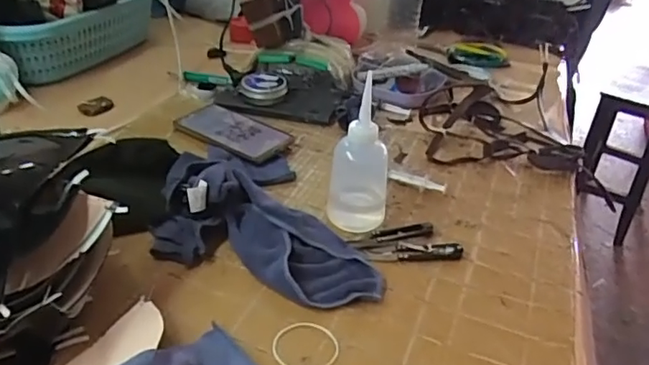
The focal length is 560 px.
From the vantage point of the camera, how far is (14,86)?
78.1 centimetres

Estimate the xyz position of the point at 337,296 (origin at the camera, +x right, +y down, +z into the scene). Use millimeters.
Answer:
(12, 107, 525)

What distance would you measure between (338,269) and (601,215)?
1.626 meters

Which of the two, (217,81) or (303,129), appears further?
(217,81)

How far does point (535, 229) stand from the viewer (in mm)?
622

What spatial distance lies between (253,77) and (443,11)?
1.748 feet

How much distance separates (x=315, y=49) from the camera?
889 millimetres

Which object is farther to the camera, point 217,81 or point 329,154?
point 217,81

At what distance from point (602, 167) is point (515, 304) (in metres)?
2.002

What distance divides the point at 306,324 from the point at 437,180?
0.279 metres

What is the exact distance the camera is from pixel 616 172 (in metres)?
2.290

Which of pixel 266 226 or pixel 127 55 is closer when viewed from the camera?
pixel 266 226

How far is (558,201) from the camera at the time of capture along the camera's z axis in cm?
66.8

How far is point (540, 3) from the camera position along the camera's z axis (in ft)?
4.043

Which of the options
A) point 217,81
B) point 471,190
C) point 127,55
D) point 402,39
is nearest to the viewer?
point 471,190

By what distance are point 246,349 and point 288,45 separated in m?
0.545

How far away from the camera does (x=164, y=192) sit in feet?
2.065

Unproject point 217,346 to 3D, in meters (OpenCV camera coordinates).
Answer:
(-0.091, 0.139, 0.474)

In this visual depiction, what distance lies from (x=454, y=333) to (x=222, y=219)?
0.261 meters

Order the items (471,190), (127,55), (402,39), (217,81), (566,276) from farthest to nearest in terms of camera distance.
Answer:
(402,39) → (127,55) → (217,81) → (471,190) → (566,276)

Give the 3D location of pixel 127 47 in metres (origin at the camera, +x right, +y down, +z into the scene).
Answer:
(-0.353, -0.241, 0.997)

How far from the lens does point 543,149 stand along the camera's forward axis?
0.752 m

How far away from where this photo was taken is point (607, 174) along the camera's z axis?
7.528 feet
